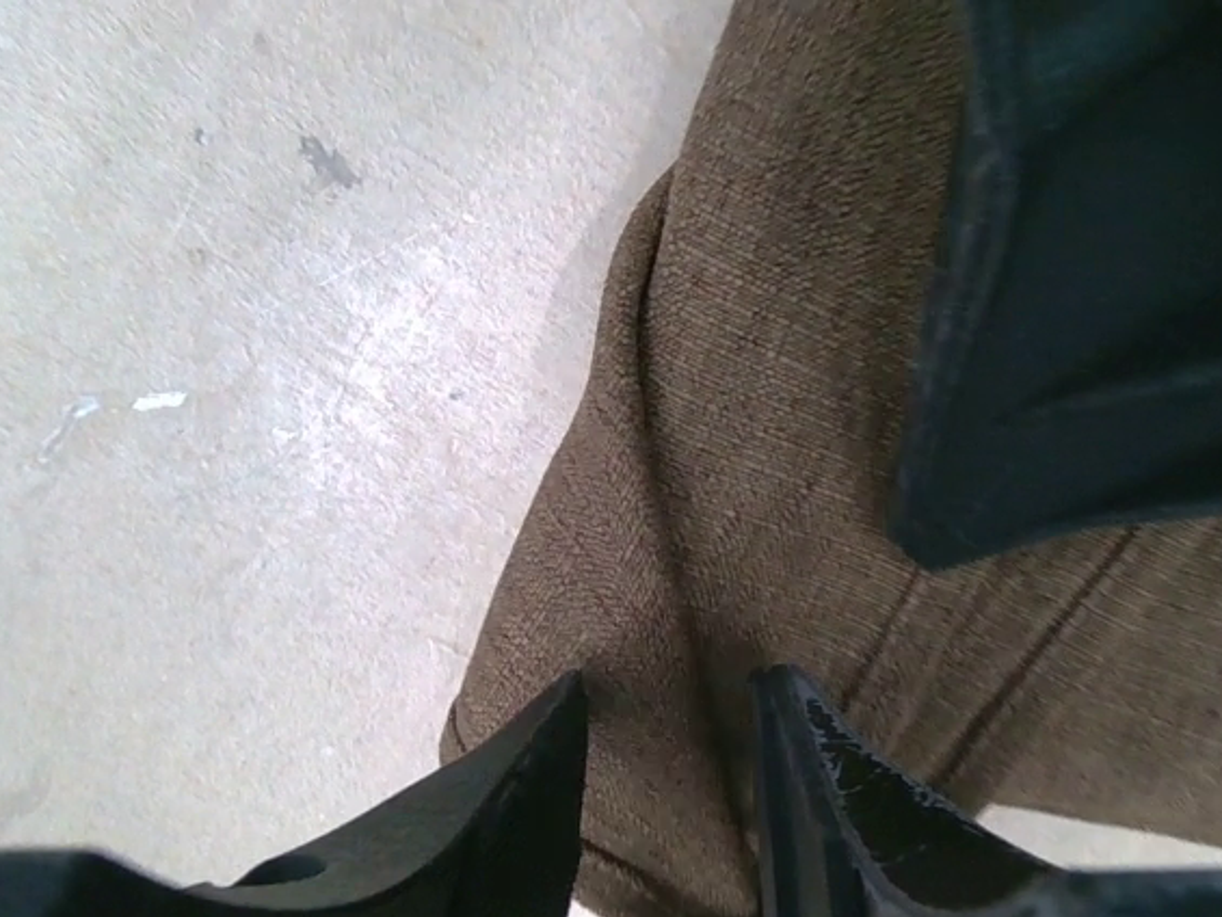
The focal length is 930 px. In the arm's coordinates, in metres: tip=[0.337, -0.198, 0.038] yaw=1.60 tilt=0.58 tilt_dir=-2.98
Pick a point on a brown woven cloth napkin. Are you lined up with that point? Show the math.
Brown woven cloth napkin: pixel (1166, 680)
Going straight down, the gripper lands at: (688, 667)
Error right in the picture: about 0.080 m
Error up in the picture: about -0.001 m
Picture right, in the arm's axes = (cos(yaw), sin(yaw)) = (cos(1.60), sin(1.60)) = (-0.029, 1.000)
Picture up, in the arm's axes = (-sin(yaw), cos(yaw)) = (-1.000, -0.029)
Move = error right * picture right + error up * picture up = 0.080 * (-0.029, 1.000) + (-0.001) * (-1.000, -0.029) = (-0.001, 0.080) m
New position = tip + move = (0.337, -0.198) + (-0.001, 0.080) = (0.336, -0.118) m
Length of the move = sqrt((-0.001)^2 + 0.080^2) = 0.080 m
Lined up (within 0.02 m)? 0.080 >= 0.02, so no
